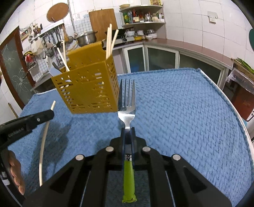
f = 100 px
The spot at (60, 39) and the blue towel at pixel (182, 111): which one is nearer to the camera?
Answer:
Closer: the blue towel at pixel (182, 111)
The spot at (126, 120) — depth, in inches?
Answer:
Maybe 5.7 inches.
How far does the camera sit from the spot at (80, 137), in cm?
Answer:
Depth: 20.1 centimetres.
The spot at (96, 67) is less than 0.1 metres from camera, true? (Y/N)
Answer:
N
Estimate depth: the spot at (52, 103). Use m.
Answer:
Somewhere near 0.336 metres.
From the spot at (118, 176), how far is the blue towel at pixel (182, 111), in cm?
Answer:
It comes to 20.0 centimetres.
